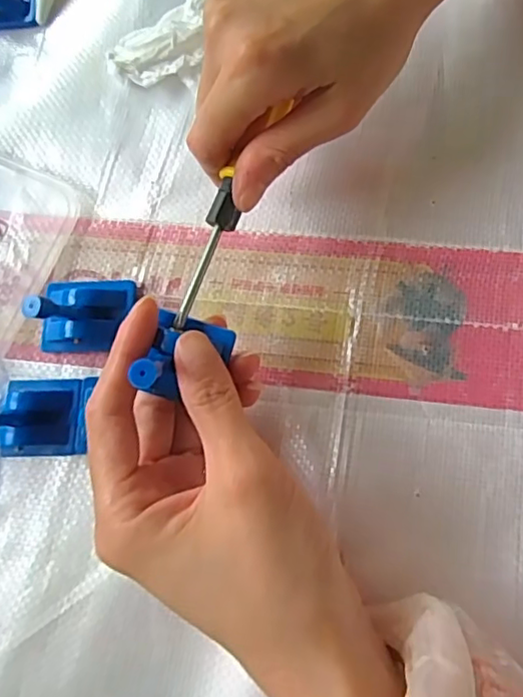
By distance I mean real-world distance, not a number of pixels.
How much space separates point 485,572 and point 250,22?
9.68 inches

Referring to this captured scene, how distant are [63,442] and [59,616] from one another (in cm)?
7.1

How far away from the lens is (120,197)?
31.3cm

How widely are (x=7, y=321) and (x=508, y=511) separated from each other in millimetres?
255

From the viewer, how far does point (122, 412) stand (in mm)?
237

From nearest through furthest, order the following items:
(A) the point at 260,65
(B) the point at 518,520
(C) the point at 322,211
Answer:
(A) the point at 260,65 → (B) the point at 518,520 → (C) the point at 322,211

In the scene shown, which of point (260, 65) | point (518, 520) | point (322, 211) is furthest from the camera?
point (322, 211)

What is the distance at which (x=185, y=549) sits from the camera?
22.1cm

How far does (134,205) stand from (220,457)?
0.500 feet

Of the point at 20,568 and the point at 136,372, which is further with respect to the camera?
the point at 20,568

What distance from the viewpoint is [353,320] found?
282 millimetres

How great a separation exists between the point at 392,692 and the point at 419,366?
0.121m

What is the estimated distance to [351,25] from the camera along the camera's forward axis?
0.206 metres

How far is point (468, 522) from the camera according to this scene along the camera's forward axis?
268 millimetres

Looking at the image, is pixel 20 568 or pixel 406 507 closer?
pixel 406 507

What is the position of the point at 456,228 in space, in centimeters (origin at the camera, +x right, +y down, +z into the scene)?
(9.7, -6.0, 27.5)

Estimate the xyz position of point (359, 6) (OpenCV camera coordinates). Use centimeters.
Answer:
(3.8, -13.6, 20.6)

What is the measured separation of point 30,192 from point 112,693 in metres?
0.233

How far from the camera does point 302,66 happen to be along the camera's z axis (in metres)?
0.206

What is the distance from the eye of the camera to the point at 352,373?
281 millimetres

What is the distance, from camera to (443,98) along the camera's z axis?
0.286 meters

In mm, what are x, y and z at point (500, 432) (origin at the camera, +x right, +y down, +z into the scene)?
(109, 36, 268)
